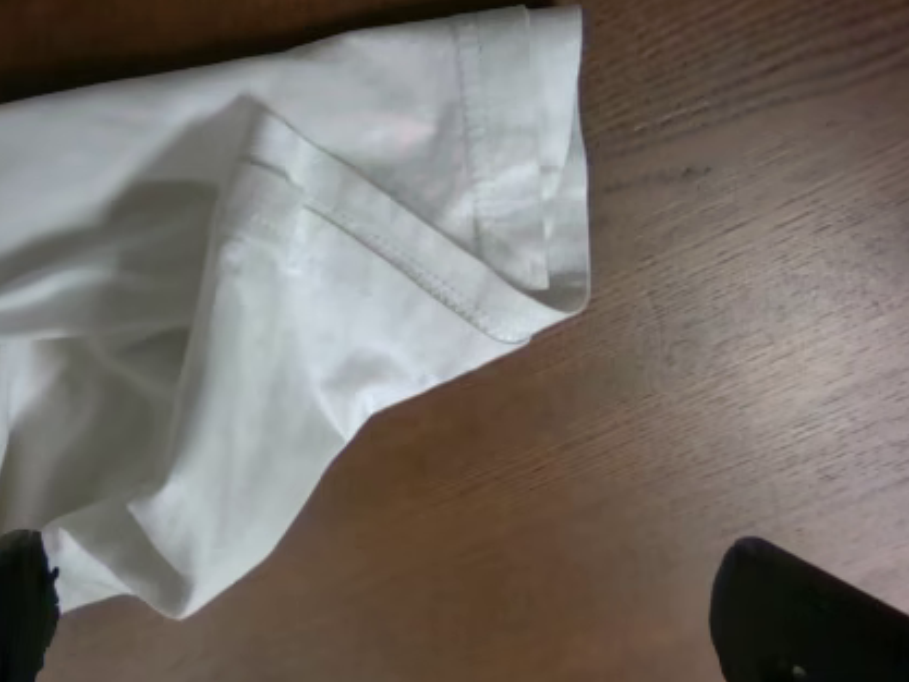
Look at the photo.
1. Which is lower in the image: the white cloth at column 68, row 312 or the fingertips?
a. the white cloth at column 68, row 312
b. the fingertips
b.
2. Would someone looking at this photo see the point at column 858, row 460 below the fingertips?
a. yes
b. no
b.
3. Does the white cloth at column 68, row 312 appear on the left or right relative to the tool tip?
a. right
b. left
b.
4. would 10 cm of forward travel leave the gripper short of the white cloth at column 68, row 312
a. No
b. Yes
b.
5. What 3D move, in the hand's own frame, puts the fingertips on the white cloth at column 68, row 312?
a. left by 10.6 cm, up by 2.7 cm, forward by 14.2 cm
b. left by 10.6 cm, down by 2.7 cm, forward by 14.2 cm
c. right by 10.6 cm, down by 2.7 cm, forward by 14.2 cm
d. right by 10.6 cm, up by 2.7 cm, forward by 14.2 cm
b.
